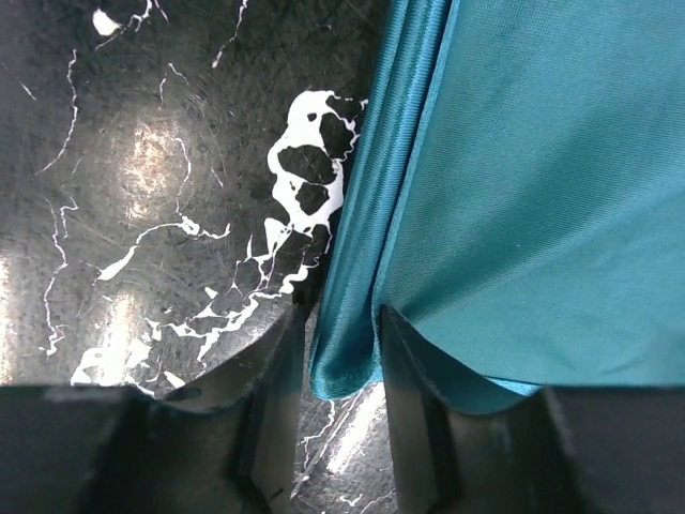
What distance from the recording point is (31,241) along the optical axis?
135 millimetres

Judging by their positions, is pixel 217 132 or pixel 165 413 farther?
pixel 217 132

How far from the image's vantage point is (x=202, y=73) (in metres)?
0.112

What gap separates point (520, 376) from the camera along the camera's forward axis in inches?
6.64

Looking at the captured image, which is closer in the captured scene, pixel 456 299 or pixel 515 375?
pixel 456 299

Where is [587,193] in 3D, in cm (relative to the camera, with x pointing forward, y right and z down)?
(12.9, 7.4, -2.1)

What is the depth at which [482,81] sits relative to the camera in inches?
4.40

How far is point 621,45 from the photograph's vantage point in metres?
0.108

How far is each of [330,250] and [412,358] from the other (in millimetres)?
55

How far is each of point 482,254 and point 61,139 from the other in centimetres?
13.3

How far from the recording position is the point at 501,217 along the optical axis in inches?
5.22

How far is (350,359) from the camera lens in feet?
0.492

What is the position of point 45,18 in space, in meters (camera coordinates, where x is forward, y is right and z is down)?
(0.105, -0.076, -0.061)

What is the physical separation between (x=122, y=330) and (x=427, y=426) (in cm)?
13.2

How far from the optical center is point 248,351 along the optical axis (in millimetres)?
101

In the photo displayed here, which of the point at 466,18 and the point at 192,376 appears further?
the point at 192,376

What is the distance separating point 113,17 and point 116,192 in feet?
0.157

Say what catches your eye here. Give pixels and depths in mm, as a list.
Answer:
- napkin [535,193]: 129 mm
